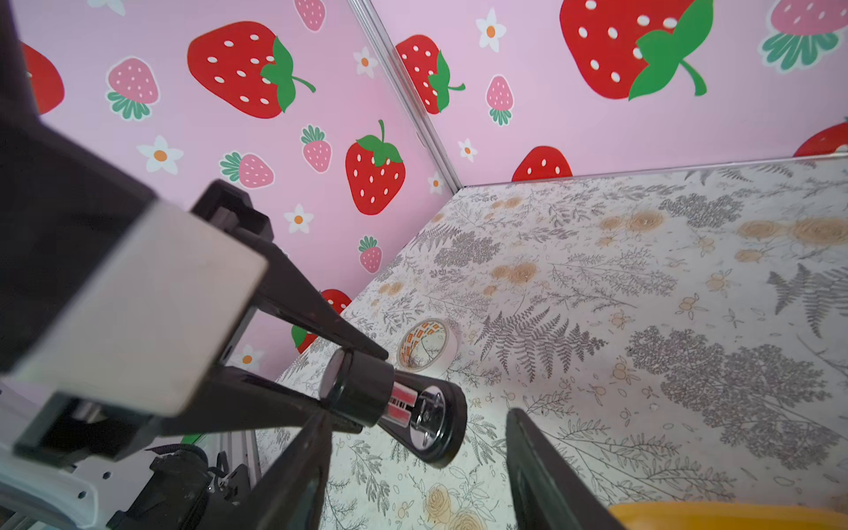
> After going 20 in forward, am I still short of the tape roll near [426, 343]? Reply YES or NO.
NO
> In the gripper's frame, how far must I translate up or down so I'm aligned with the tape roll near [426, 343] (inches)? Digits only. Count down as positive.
9.3
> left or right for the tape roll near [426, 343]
right
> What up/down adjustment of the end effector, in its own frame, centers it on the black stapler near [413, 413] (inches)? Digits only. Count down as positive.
1.5
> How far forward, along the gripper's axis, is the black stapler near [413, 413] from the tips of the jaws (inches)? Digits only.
1.3
